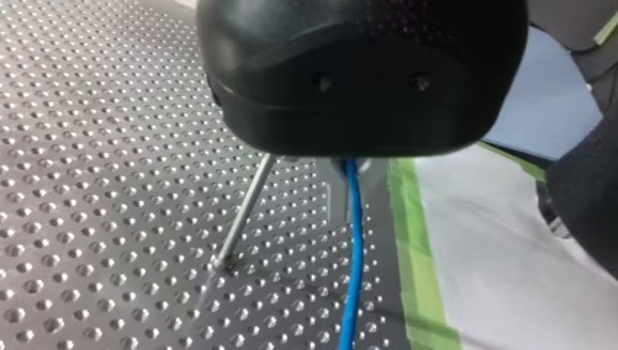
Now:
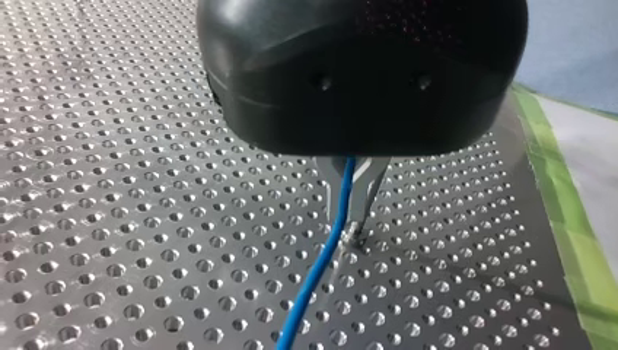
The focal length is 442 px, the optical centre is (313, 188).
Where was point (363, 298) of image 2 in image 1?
[226, 321]
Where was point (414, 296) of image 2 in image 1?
[272, 317]
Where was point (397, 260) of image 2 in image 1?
[261, 282]
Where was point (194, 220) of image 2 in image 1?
[61, 247]
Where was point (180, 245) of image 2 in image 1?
[44, 275]
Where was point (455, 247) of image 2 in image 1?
[314, 267]
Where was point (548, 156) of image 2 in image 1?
[405, 177]
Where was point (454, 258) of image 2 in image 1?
[311, 278]
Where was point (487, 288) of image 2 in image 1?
[336, 305]
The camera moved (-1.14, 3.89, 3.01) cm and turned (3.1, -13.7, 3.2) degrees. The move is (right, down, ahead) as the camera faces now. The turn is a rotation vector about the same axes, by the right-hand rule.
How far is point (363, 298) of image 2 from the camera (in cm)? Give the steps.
In image 1: (226, 321)
Lens distortion: small
With the camera's turn undone = (226, 321) rotated by (-3.1, 13.7, -3.2) degrees = (340, 347)
Parallax in y = 347 - 298 = 49 px
Pixels from centre = 347 - 188 = 159 px
Depth = (focal length × move down - pixels from centre × move ahead) / parallax = (442 × 3.89 - 159 × 3.01) / 49 = (1719.38 - 478.59) / 49 = 1240.79 / 49 = 25.3 cm
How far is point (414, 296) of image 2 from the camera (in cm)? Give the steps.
In image 1: (272, 317)
Lens distortion: small
With the camera's turn undone = (272, 317) rotated by (-3.1, 13.7, -3.2) degrees = (387, 344)
Parallax in y = 344 - 296 = 48 px
Pixels from centre = 344 - 188 = 156 px
Depth = (focal length × move down - pixels from centre × move ahead) / parallax = (442 × 3.89 - 156 × 3.01) / 48 = (1719.38 - 469.56) / 48 = 1249.82 / 48 = 26.0 cm
